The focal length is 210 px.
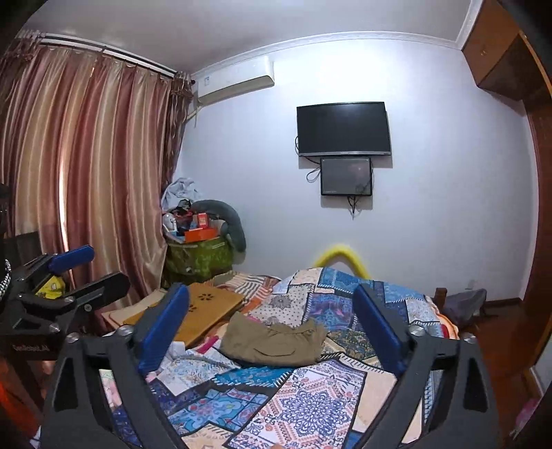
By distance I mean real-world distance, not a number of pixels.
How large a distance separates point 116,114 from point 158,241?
1230mm

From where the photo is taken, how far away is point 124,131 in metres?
1.391

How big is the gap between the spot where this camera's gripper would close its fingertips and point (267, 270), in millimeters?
1808

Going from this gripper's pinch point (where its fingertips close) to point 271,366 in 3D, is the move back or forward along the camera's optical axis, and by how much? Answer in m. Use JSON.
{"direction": "forward", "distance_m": 0.334}

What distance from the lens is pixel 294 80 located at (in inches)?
61.69

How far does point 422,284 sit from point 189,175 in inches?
97.80

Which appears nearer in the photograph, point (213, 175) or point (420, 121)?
point (420, 121)

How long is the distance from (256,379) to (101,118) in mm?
1993

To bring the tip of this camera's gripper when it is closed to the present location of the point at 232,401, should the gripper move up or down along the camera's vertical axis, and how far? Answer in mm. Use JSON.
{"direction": "down", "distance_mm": 297}

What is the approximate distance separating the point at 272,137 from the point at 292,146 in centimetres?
20.4

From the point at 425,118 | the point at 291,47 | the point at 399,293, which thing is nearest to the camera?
the point at 399,293

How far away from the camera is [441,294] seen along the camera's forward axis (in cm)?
81.4

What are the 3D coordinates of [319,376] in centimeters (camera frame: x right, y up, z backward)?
(10.7, -31.9, -37.0)

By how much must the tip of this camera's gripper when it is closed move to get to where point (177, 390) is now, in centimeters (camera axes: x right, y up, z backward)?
(-21.7, -34.0, -22.6)

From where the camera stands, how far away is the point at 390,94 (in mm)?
1269

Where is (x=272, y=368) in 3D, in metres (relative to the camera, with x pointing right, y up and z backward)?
(0.008, -0.352, -0.458)

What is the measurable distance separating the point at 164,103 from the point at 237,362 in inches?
93.40

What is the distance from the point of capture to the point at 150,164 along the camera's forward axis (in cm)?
168.6

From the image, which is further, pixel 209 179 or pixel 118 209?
pixel 209 179

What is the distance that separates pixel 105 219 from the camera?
1.263 meters

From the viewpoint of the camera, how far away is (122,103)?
51.93 inches

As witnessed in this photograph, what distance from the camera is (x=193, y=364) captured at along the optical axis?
45.8cm

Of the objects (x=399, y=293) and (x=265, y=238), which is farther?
(x=265, y=238)

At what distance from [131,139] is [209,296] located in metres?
1.527

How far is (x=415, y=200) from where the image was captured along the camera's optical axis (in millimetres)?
1339

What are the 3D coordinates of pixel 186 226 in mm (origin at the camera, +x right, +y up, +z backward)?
(-735, 22, -1784)

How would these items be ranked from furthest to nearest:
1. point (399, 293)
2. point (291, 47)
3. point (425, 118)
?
point (291, 47) > point (425, 118) > point (399, 293)
